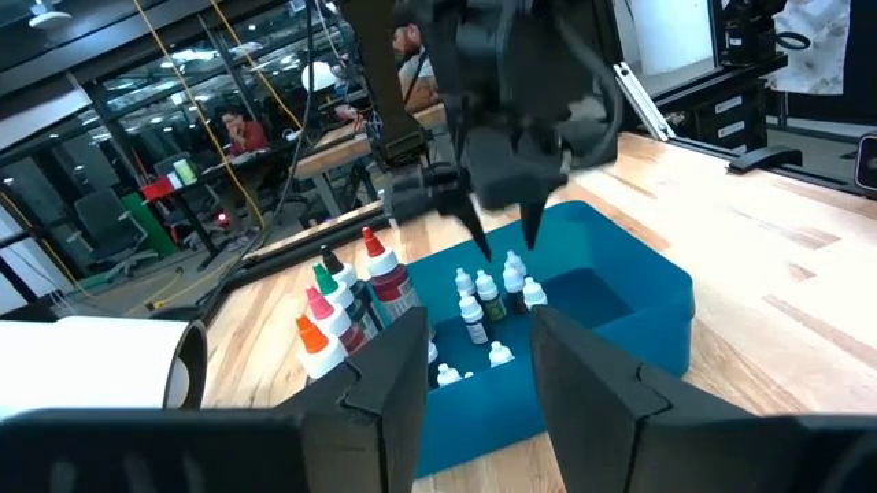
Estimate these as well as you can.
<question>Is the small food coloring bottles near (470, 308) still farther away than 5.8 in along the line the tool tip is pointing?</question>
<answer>yes</answer>
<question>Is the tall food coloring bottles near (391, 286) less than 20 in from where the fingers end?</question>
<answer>yes</answer>
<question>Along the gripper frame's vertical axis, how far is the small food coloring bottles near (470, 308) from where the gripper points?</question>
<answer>down by 4.7 in</answer>
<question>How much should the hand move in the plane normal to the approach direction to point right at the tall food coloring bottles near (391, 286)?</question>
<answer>left by 2.2 in, down by 4.1 in</answer>
